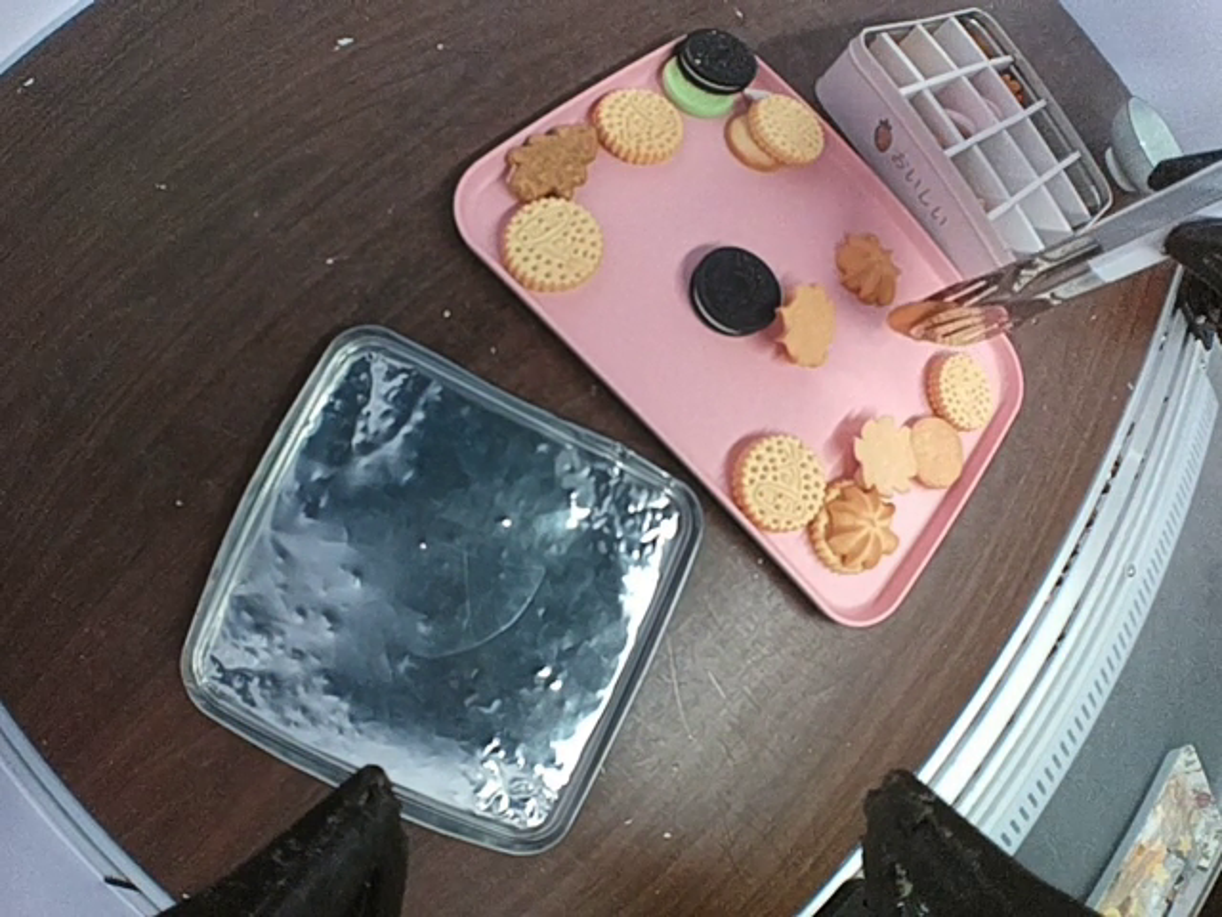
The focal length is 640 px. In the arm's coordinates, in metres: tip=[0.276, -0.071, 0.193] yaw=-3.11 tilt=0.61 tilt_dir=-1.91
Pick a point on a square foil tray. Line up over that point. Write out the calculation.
Square foil tray: at (451, 568)
Going straight down, the gripper lands at: (531, 656)
Gap right in the image ~ -0.035 m
Gap up in the image ~ 0.038 m
Image right, in the arm's axes = (cos(yaw), sin(yaw)) = (cos(-3.11), sin(-3.11)) = (-1.000, -0.032)
Image up, in the arm's axes = (-sin(yaw), cos(yaw)) = (0.032, -1.000)
Move = gap right * image right + gap up * image up = -0.035 * (-1.000, -0.032) + 0.038 * (0.032, -1.000) = (0.036, -0.037) m
New position = tip + move = (0.276, -0.071) + (0.036, -0.037) = (0.312, -0.108) m
Length of the move = sqrt(0.036**2 + (-0.037)**2) = 0.052 m
Already lined up (within 0.02 m)? 0.052 >= 0.02, so no
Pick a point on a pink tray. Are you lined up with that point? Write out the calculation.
Pink tray: at (711, 390)
Going straight down, the gripper lands at: (531, 656)
Gap right in the image ~ 0.083 m
Gap up in the image ~ 0.123 m
Image right, in the arm's axes = (cos(yaw), sin(yaw)) = (cos(-3.11), sin(-3.11)) = (-1.000, -0.032)
Image up, in the arm's axes = (-sin(yaw), cos(yaw)) = (0.032, -1.000)
Move = gap right * image right + gap up * image up = 0.083 * (-1.000, -0.032) + 0.123 * (0.032, -1.000) = (-0.079, -0.126) m
New position = tip + move = (0.276, -0.071) + (-0.079, -0.126) = (0.197, -0.197) m
Length of the move = sqrt((-0.079)**2 + (-0.126)**2) = 0.149 m
Lined up (within 0.02 m)? 0.149 >= 0.02, so no
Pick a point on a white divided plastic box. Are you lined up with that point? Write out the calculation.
White divided plastic box: at (990, 167)
Going straight down, the gripper lands at: (531, 656)
Gap right in the image ~ 0.262 m
Gap up in the image ~ 0.275 m
Image right, in the arm's axes = (cos(yaw), sin(yaw)) = (cos(-3.11), sin(-3.11)) = (-1.000, -0.032)
Image up, in the arm's axes = (-sin(yaw), cos(yaw)) = (0.032, -1.000)
Move = gap right * image right + gap up * image up = 0.262 * (-1.000, -0.032) + 0.275 * (0.032, -1.000) = (-0.253, -0.283) m
New position = tip + move = (0.276, -0.071) + (-0.253, -0.283) = (0.023, -0.354) m
Length of the move = sqrt((-0.253)**2 + (-0.283)**2) = 0.380 m
Lined up (within 0.02 m)? 0.380 >= 0.02, so no
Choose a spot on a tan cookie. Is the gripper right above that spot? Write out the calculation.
Tan cookie: at (554, 237)
Going straight down, the gripper lands at: (531, 656)
Gap right in the image ~ 0.004 m
Gap up in the image ~ 0.188 m
Image right, in the arm's axes = (cos(yaw), sin(yaw)) = (cos(-3.11), sin(-3.11)) = (-1.000, -0.032)
Image up, in the arm's axes = (-sin(yaw), cos(yaw)) = (0.032, -1.000)
Move = gap right * image right + gap up * image up = 0.004 * (-1.000, -0.032) + 0.188 * (0.032, -1.000) = (0.002, -0.188) m
New position = tip + move = (0.276, -0.071) + (0.002, -0.188) = (0.278, -0.259) m
Length of the move = sqrt(0.002**2 + (-0.188)**2) = 0.188 m
Lined up (within 0.02 m)? 0.188 >= 0.02, so no
